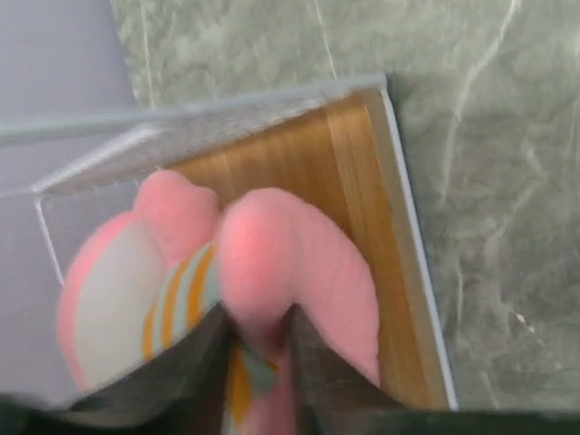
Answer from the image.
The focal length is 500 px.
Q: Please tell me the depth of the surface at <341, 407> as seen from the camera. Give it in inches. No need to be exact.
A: about 3 in
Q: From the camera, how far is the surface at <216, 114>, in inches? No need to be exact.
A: about 6 in
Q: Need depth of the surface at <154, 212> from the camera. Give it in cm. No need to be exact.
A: about 20 cm
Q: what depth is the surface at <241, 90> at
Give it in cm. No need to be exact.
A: about 24 cm
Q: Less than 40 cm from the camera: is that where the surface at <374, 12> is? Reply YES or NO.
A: YES
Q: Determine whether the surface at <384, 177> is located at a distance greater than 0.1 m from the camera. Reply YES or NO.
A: YES
